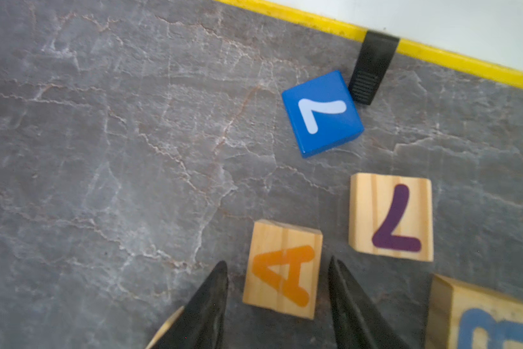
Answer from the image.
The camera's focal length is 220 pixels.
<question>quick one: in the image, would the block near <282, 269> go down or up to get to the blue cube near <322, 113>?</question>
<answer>Up</answer>
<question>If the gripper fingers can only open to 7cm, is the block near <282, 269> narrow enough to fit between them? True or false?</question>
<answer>True</answer>
